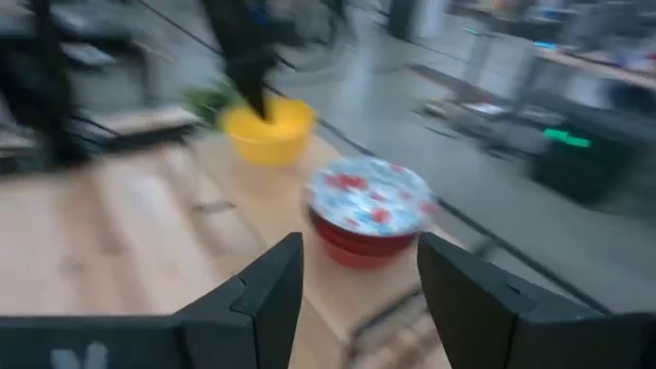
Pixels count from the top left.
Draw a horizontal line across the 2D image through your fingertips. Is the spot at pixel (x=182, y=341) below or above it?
below
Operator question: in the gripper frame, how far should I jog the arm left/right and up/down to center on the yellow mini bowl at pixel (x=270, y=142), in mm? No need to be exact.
82 millimetres to the left, 36 millimetres down
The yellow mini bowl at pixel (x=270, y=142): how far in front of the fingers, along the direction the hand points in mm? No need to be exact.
approximately 296 millimetres
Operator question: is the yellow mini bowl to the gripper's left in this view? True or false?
true
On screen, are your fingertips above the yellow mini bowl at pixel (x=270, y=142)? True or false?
false
